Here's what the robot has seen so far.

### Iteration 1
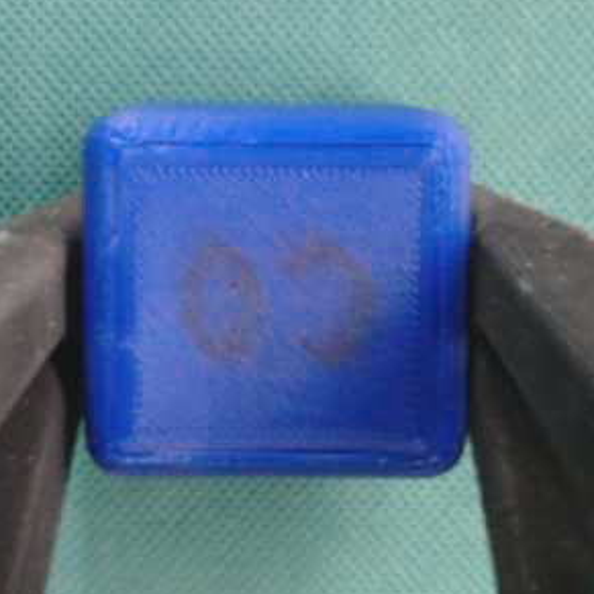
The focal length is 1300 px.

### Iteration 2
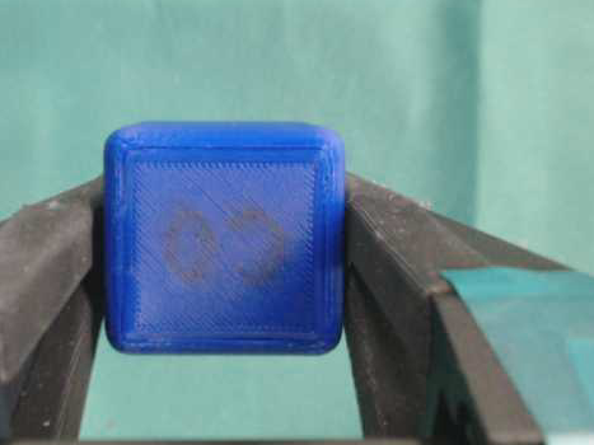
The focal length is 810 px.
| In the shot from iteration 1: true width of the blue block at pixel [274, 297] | 3.8cm. |
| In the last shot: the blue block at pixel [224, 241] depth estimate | 13.3cm. |
